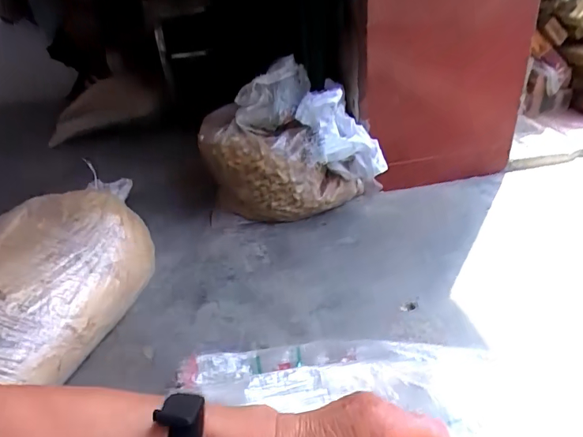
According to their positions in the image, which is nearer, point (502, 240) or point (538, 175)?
point (502, 240)

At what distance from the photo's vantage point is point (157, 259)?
1141 mm

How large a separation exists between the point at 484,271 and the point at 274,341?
1.935 ft

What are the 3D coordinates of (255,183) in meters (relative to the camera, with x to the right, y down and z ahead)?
(-0.104, -0.101, 1.307)

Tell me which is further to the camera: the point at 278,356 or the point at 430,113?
the point at 430,113

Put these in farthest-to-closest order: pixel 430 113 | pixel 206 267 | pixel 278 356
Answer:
pixel 430 113 → pixel 206 267 → pixel 278 356

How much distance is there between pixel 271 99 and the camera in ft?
4.322

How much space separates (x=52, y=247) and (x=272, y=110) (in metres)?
0.715

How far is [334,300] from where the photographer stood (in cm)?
104.3

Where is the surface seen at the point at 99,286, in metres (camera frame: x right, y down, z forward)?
(-0.401, 0.143, 0.948)

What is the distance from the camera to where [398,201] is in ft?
4.386

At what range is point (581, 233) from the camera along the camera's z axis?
4.659 feet

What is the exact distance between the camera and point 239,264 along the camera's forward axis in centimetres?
118.0

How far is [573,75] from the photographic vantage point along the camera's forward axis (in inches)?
79.05

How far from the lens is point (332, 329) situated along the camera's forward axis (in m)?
0.986

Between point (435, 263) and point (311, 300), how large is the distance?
1.171 ft

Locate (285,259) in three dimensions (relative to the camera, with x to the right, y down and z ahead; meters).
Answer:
(-0.015, 0.102, 1.136)

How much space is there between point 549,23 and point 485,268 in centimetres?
131.3

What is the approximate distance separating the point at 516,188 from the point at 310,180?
2.343 ft

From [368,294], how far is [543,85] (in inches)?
60.47

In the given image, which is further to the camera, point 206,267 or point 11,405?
point 206,267

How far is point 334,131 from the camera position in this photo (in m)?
1.283

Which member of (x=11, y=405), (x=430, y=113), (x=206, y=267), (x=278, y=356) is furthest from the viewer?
(x=430, y=113)
